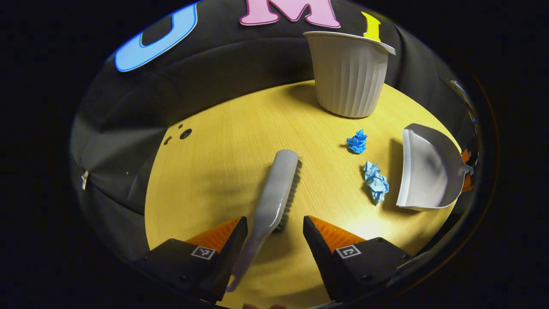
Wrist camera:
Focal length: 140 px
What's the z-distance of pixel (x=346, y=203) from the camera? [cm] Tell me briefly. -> Along the camera's viewing axis, pixel (x=346, y=203) is 19.1 centimetres out.
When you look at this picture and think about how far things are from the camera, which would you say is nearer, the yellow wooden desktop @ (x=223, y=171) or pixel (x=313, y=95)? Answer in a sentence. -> Of the yellow wooden desktop @ (x=223, y=171) and pixel (x=313, y=95), nearest the camera position is the yellow wooden desktop @ (x=223, y=171).
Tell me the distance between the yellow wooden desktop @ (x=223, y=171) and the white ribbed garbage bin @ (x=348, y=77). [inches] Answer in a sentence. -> Between the yellow wooden desktop @ (x=223, y=171) and the white ribbed garbage bin @ (x=348, y=77), the distance is 13.8 inches.
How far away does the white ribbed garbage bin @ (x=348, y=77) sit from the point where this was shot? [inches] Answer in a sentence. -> The white ribbed garbage bin @ (x=348, y=77) sits 8.3 inches from the camera.
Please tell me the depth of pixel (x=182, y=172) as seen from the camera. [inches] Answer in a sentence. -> From the viewpoint of this photo, pixel (x=182, y=172) is 11.1 inches away.
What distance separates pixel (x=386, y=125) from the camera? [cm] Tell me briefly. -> The range from the camera to pixel (x=386, y=125) is 27.3 centimetres.
